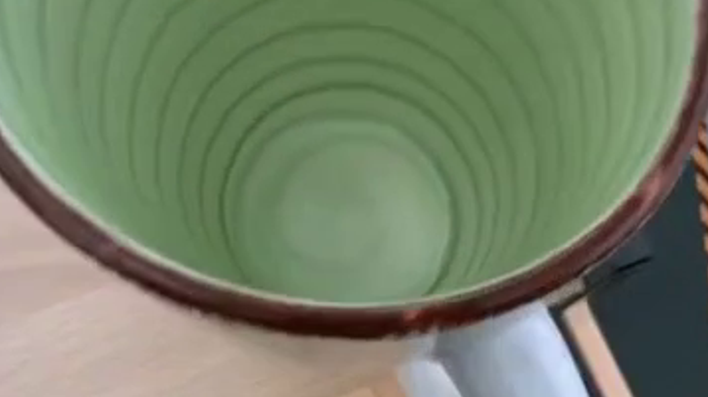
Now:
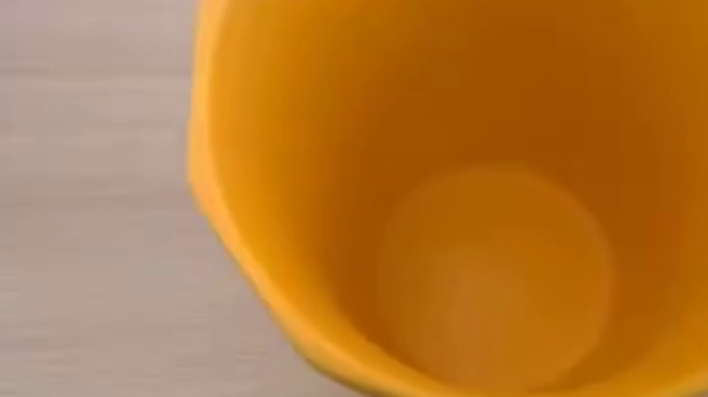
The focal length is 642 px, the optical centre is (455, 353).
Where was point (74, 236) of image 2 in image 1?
out of view
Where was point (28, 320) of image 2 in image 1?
out of view
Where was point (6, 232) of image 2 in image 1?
out of view
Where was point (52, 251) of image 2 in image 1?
out of view
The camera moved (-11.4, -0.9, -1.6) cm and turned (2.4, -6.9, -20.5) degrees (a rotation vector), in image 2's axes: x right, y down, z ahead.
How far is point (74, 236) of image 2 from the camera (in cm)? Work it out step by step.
Same point in image 1: out of view, so can't triangulate
Depth by eye ≈ 17.3 cm
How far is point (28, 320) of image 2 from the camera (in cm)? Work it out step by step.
Same point in image 1: out of view, so can't triangulate
Depth by eye ≈ 16.9 cm
